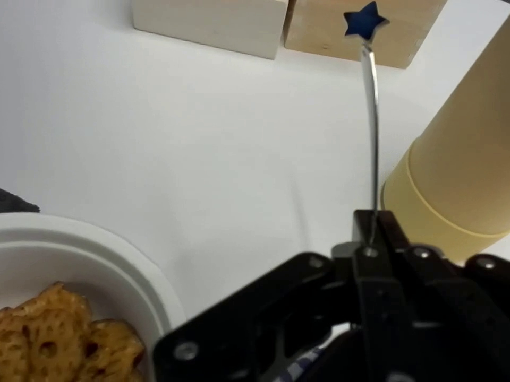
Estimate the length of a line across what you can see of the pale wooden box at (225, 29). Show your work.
True size ≈ 13.2 cm
Edges: (138, 29), (282, 29)
Size in pixels = 282 - 138 = 144 px
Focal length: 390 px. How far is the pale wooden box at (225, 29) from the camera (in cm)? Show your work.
Depth = focal length · true size / size in pixels = 390 · 13.2 / 144 = 35.8 cm
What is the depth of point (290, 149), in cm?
32.6
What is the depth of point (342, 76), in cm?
39.7
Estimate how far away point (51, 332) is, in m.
0.166
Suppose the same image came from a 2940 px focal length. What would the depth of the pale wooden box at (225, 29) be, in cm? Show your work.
Depth = focal length · true size / size in pixels = 2940 · 13.2 / 144 = 269.5 cm
